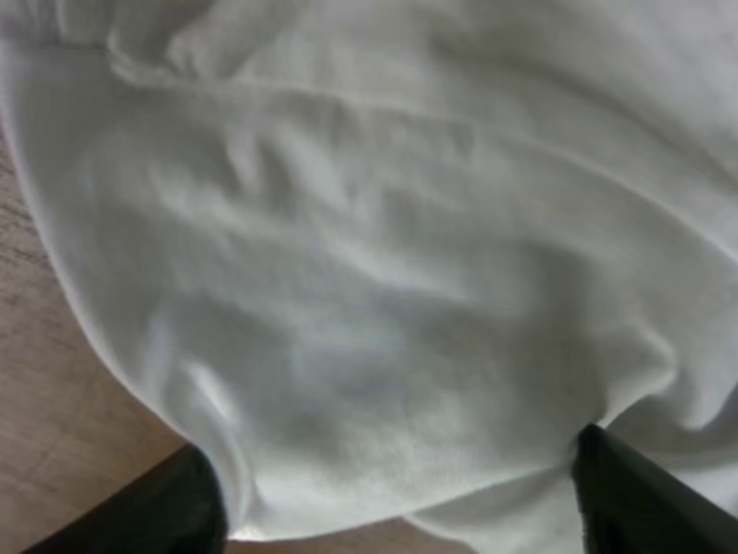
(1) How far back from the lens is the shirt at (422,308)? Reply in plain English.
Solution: Looking through the camera, the shirt at (422,308) is about 96 mm away.
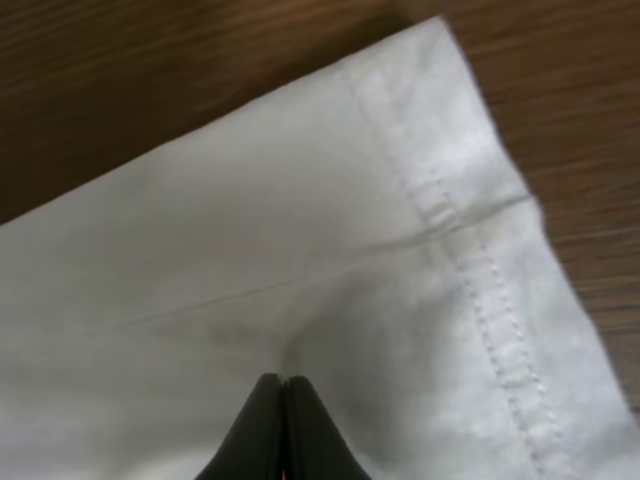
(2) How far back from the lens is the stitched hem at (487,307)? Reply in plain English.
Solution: Looking through the camera, the stitched hem at (487,307) is about 91 mm away.
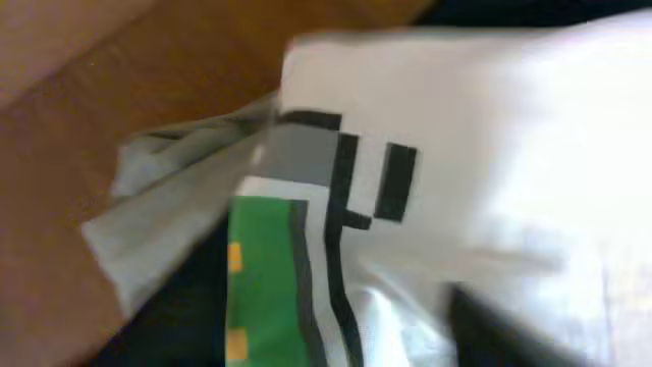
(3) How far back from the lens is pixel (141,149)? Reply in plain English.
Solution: Looking through the camera, pixel (141,149) is about 188 mm away.
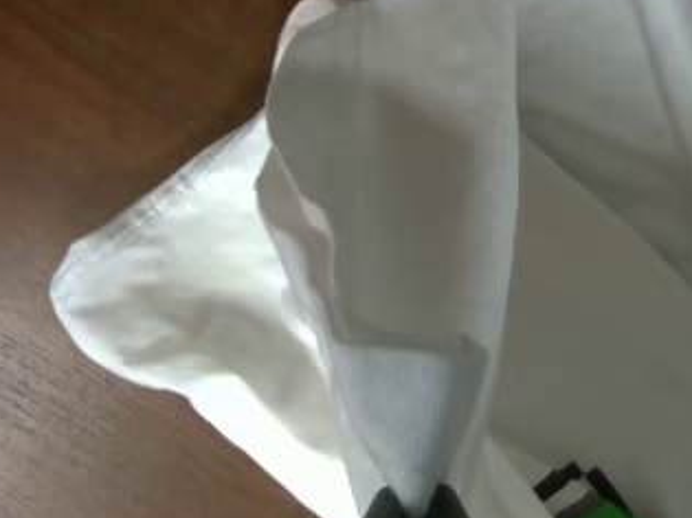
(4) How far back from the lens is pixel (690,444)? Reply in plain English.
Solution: Looking through the camera, pixel (690,444) is about 242 mm away.
